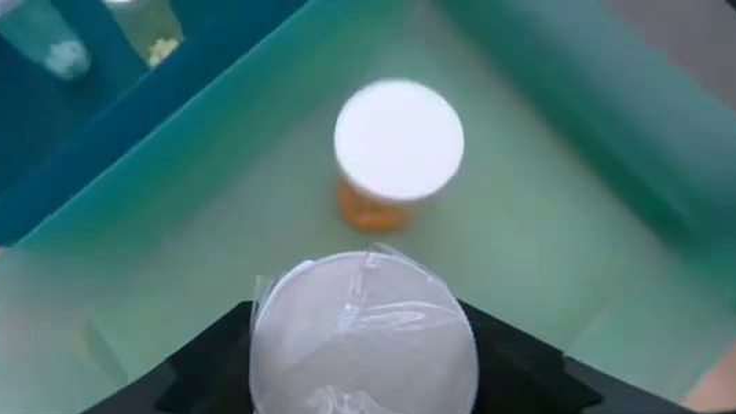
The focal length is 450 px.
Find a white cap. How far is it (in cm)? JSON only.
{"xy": [399, 135], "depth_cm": 15.5}
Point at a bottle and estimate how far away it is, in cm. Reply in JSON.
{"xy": [29, 22], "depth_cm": 19.0}
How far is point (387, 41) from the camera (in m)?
0.234
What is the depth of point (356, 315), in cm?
8.6
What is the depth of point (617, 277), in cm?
21.1
